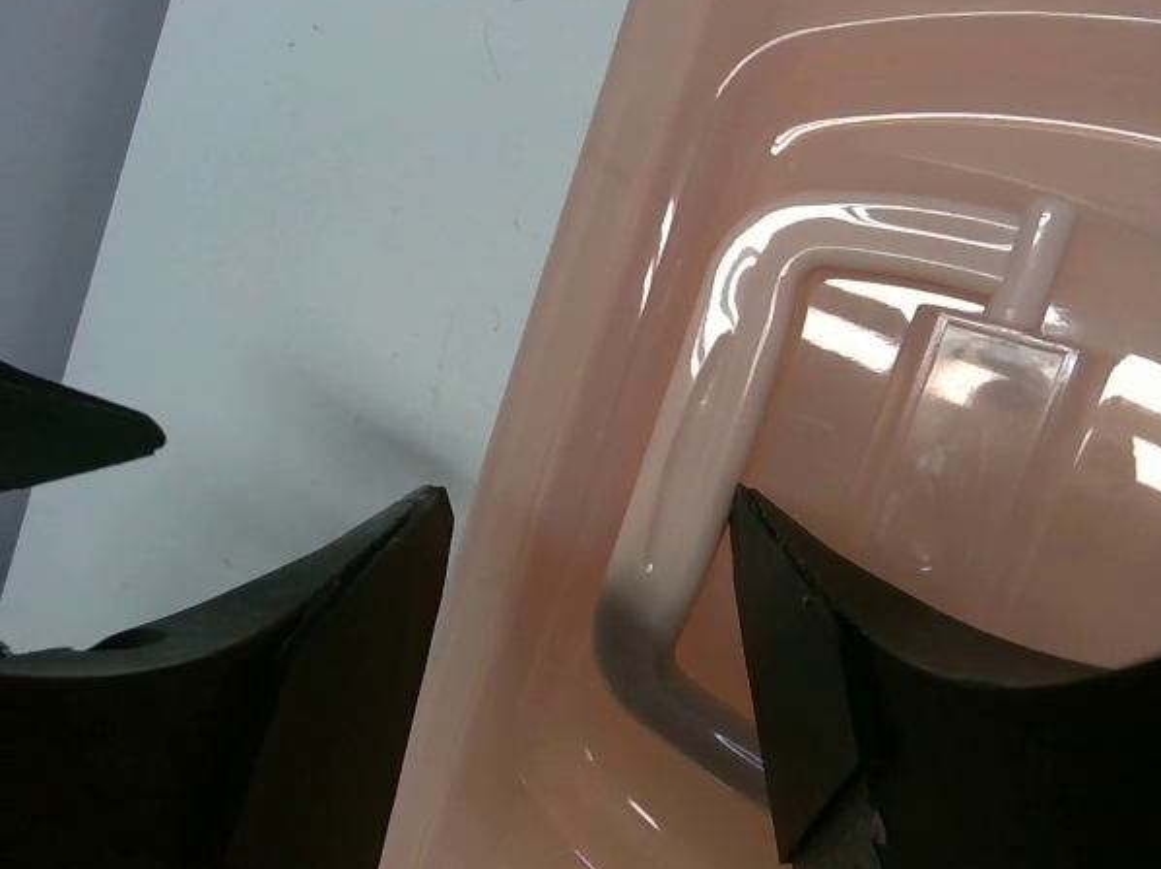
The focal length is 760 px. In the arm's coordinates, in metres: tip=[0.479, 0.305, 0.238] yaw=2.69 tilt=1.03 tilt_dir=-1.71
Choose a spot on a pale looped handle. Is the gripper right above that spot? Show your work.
Pale looped handle: at (670, 509)
Going straight down, the gripper lands at: (827, 491)
Error right in the picture ≈ 0.015 m, ignoring height (the point only appears left of the landing spot because of the viewpoint)
Error up in the picture ≈ 0.001 m
Picture right, in the arm's axes = (cos(yaw), sin(yaw)) = (cos(2.69), sin(2.69)) = (-0.900, 0.436)
Picture up, in the arm's axes = (-sin(yaw), cos(yaw)) = (-0.436, -0.900)
Move = error right · picture right + error up · picture up = 0.015 · (-0.900, 0.436) + 0.001 · (-0.436, -0.900) = (-0.014, 0.006) m
Target = tip + move = (0.479, 0.305) + (-0.014, 0.006) = (0.465, 0.311) m
Distance to move = √((-0.014)² + 0.006²) = 0.015 m
Lined up (within 0.02 m)? 0.015 < 0.02, so yes
